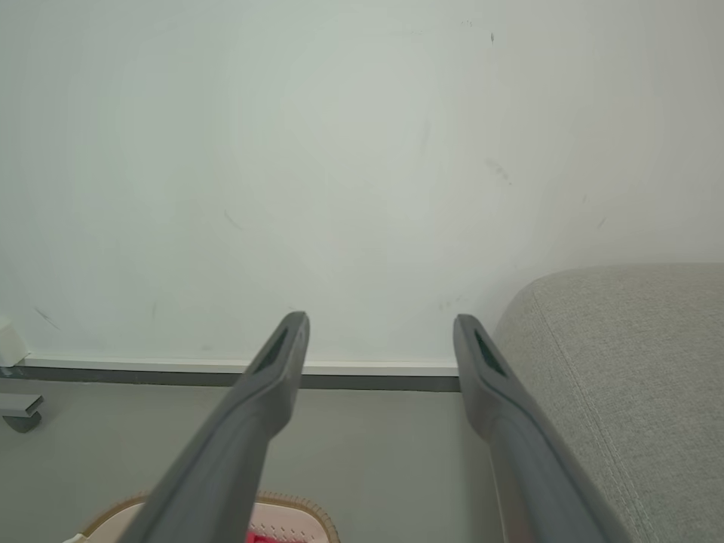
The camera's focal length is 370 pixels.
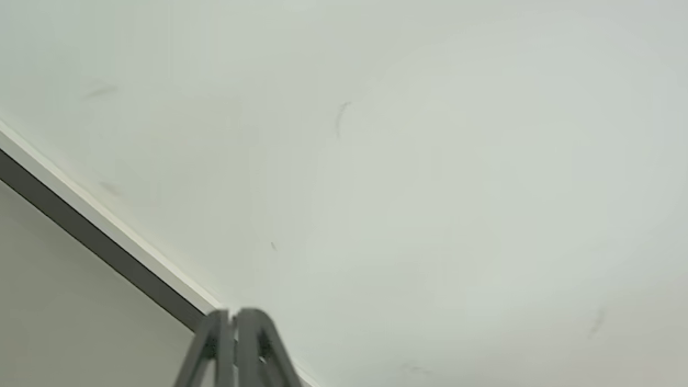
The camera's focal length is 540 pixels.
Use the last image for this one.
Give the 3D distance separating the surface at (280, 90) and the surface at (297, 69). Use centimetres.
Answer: 2.8cm
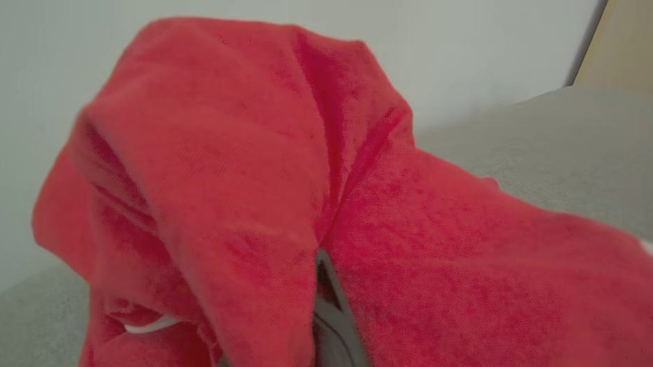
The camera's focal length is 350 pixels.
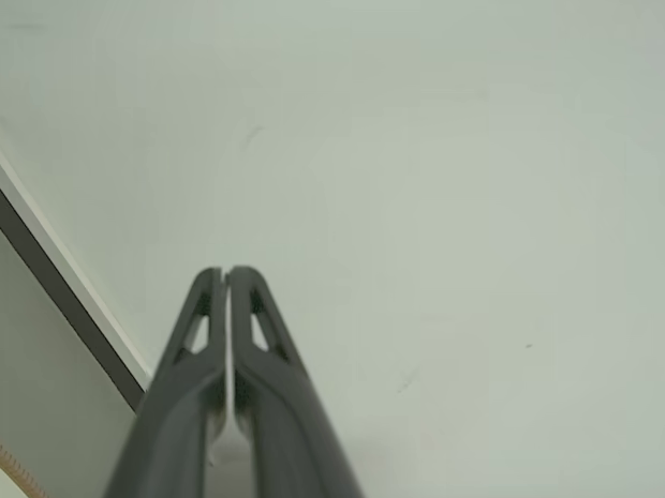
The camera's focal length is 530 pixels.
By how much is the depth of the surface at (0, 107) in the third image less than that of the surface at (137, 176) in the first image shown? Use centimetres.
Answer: 36.8cm
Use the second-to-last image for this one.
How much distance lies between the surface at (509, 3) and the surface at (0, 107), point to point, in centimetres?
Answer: 68.7cm
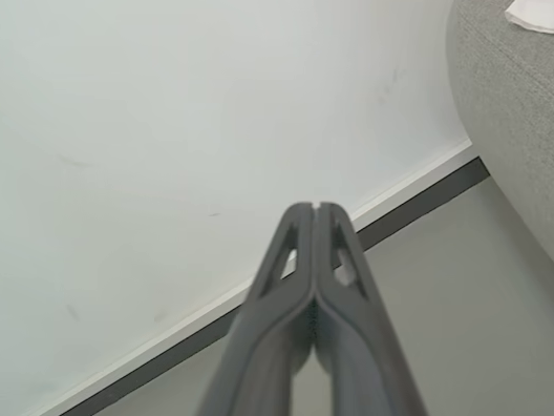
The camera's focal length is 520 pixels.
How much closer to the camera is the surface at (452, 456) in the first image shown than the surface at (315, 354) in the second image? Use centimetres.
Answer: 18.8cm
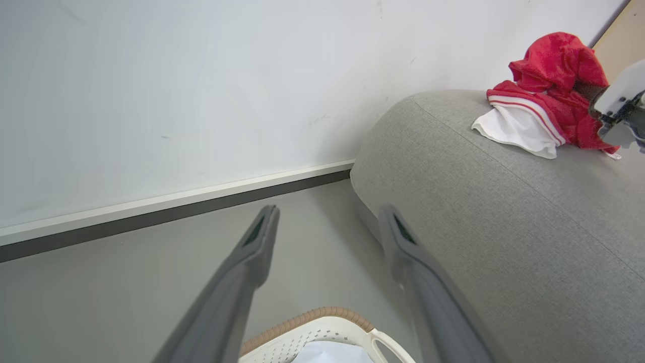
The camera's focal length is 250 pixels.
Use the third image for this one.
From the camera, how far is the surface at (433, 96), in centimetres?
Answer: 58.8cm
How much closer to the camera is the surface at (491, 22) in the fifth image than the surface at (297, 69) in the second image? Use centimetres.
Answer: 23.4cm
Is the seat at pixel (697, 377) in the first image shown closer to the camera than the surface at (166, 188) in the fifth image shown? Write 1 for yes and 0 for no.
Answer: 1
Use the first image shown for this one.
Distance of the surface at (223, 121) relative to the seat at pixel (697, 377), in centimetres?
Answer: 62.5cm
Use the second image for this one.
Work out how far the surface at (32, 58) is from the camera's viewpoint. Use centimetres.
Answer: 57.0cm
